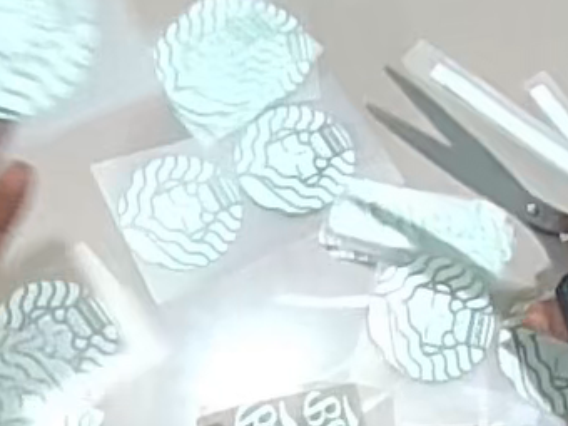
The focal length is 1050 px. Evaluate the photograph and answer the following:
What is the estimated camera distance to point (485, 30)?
652 millimetres

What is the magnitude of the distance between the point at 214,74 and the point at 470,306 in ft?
0.653

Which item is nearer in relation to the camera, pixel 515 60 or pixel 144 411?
pixel 144 411

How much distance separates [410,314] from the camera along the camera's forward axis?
0.575 metres

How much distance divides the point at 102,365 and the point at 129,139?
132mm

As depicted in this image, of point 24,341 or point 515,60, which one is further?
point 515,60

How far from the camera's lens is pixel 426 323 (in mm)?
574

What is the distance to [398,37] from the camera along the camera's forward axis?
2.123 feet

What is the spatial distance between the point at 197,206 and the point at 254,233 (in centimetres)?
3.6

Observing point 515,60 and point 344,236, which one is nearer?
point 344,236

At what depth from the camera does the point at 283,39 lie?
2.078 feet

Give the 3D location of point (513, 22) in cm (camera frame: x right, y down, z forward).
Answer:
(13.9, -11.5, 65.5)

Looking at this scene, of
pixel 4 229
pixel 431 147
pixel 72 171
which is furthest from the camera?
pixel 72 171

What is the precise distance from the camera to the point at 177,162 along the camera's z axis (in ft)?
1.972

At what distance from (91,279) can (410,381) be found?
0.182 meters

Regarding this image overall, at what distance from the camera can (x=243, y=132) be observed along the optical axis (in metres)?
0.611

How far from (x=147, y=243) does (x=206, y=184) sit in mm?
48

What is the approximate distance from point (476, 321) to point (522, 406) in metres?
0.051

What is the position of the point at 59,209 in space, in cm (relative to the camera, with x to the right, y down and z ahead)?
(-12.5, -0.2, 58.1)

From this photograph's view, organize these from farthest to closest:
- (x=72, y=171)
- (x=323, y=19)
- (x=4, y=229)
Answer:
1. (x=323, y=19)
2. (x=72, y=171)
3. (x=4, y=229)

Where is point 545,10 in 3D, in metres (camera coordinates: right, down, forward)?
(0.159, -0.123, 0.658)

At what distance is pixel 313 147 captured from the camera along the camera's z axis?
0.610m

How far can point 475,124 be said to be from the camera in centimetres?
62.6
